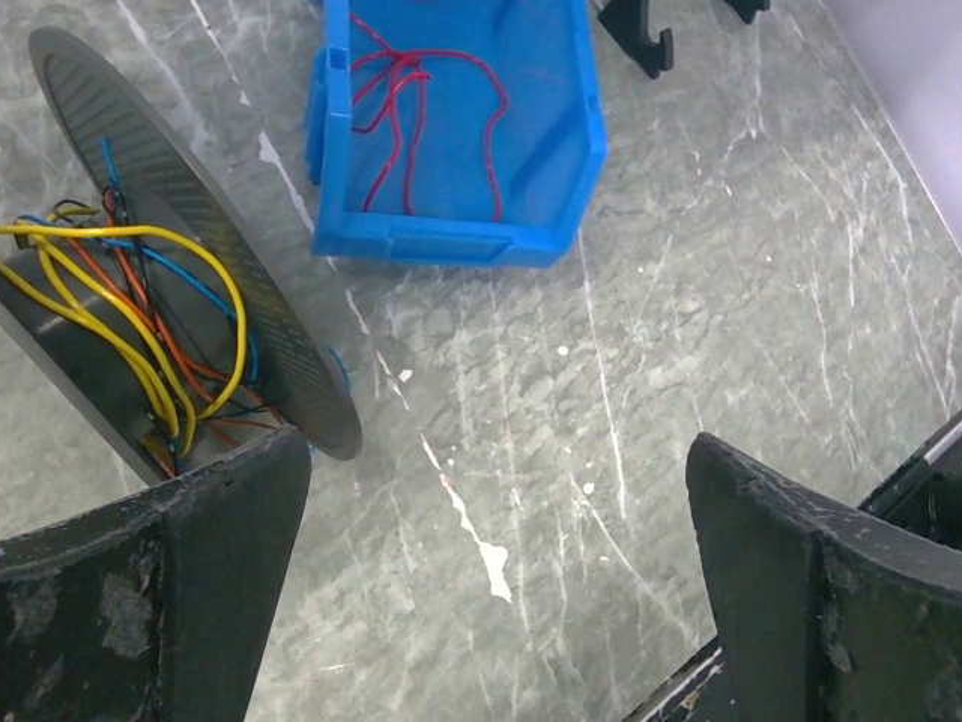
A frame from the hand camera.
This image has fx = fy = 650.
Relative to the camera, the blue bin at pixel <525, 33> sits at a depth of 444 mm.
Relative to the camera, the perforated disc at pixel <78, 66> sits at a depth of 210 mm.
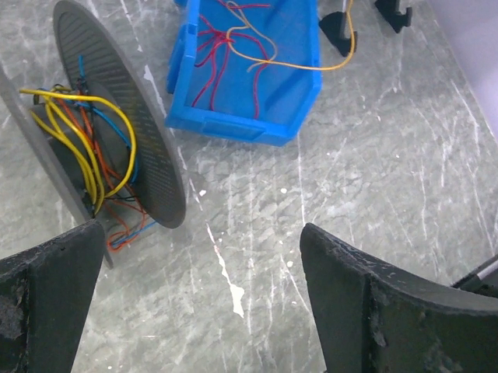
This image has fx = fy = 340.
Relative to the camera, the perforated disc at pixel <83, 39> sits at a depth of 237 mm.
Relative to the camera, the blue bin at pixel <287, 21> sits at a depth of 436 mm.
